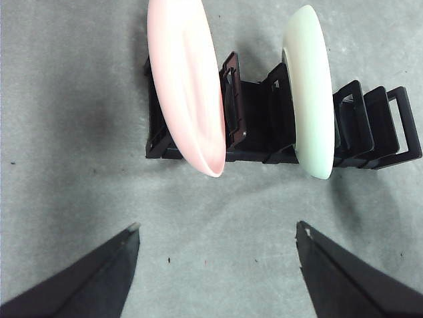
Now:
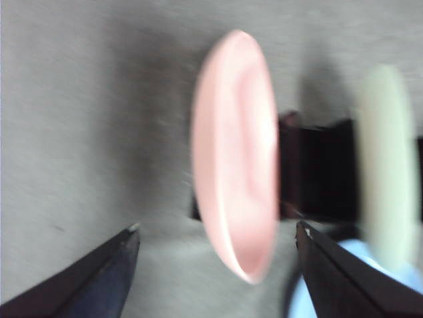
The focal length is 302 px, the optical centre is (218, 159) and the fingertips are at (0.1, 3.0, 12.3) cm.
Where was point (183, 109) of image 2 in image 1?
[132, 61]
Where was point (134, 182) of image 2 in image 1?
[89, 123]
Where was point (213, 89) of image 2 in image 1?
out of view
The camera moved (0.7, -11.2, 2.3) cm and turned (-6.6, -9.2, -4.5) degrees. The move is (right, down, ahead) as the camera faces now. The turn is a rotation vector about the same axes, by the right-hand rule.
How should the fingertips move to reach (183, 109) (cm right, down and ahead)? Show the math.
In image 1: (132, 61)
Lens distortion: small
With the camera's turn undone = (132, 61) rotated by (6.6, 9.2, 4.5) degrees = (189, 20)
Shift in y = 20 - 109 = -89 px
Pixels from centre = 20 - 159 = -139 px
Depth = (focal length * move down - pixels from centre * move ahead) / shift = (302 * (-11.2) - (-139) * 2.3) / (-89) = (-3382.4 - (-319.7)) / (-89) = -3062.7 / (-89) = 34.4 cm
Right of the camera = (x - centre x) * depth / focal length = (183 - 218) * 34.4 / 302 = -4.0 cm
Down from the camera = (y - centre y) * depth / focal length = (109 - 159) * 34.4 / 302 = -5.7 cm
From the fingertips = (right, down, depth) - fingertips = (-4.0, -5.7, 34.4) - (0.1, 3.0, 12.3) = (-4.1, -8.7, 22.1) cm
Between the fingers? no
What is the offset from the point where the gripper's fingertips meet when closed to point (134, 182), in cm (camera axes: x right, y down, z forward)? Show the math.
In image 1: (89, 123)
Lens distortion: small
With the camera's turn undone = (89, 123) rotated by (6.6, 9.2, 4.5) degrees = (145, 82)
Shift in y = 82 - 182 = -100 px
Pixels from centre = 82 - 159 = -77 px
Depth = (focal length * move down - pixels from centre * move ahead) / shift = (302 * (-11.2) - (-77) * 2.3) / (-100) = (-3382.4 - (-177.1)) / (-100) = -3205.3 / (-100) = 32.1 cm
Right of the camera = (x - centre x) * depth / focal length = (134 - 218) * 32.1 / 302 = -8.9 cm
Down from the camera = (y - centre y) * depth / focal length = (182 - 159) * 32.1 / 302 = 2.4 cm
From the fingertips = (right, down, depth) - fingertips = (-8.9, 2.4, 32.1) - (0.1, 3.0, 12.3) = (-9.0, -0.6, 19.8) cm
Between the fingers? no
